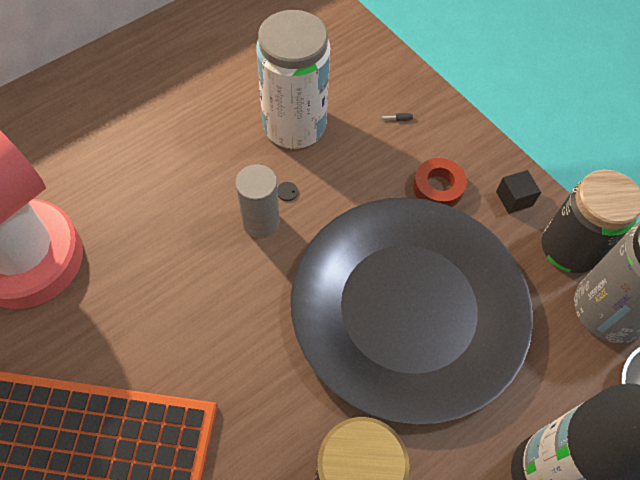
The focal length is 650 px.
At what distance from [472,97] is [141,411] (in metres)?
1.372

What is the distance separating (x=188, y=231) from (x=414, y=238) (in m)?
0.254

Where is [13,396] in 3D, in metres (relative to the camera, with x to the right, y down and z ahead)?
(-0.296, 0.151, 0.630)

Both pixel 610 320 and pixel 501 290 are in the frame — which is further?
pixel 501 290

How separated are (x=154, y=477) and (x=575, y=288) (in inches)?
18.78

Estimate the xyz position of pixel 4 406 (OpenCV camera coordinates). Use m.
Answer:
(-0.303, 0.160, 0.627)

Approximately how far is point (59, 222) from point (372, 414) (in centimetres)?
38.5

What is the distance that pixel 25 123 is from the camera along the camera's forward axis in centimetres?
80.0

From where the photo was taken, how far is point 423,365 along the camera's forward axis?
2.191 ft

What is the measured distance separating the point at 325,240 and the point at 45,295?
0.300 metres

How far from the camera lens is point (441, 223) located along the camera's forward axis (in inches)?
28.91

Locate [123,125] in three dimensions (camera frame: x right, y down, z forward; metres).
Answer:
(-0.241, -0.141, 0.803)

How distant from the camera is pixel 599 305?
65.0cm

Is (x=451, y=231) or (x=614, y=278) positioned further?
(x=451, y=231)

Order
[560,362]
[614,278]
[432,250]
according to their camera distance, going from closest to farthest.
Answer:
[614,278]
[560,362]
[432,250]

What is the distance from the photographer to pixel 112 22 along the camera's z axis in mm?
863

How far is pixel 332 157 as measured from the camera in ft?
2.587

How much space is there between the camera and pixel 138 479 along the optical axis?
1.962ft

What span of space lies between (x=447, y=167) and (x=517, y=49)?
1224 mm

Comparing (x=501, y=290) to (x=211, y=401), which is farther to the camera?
(x=501, y=290)

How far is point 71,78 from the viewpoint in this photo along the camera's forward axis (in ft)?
2.738

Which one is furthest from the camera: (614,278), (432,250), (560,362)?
(432,250)

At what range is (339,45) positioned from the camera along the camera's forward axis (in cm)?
87.2
